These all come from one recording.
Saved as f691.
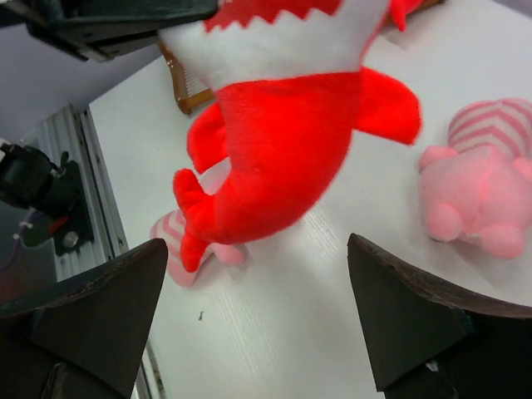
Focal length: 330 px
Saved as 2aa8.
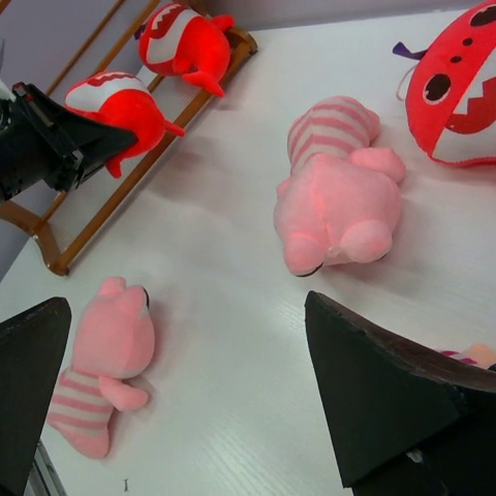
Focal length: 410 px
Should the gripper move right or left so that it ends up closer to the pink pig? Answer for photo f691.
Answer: right
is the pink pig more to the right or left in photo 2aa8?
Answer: left
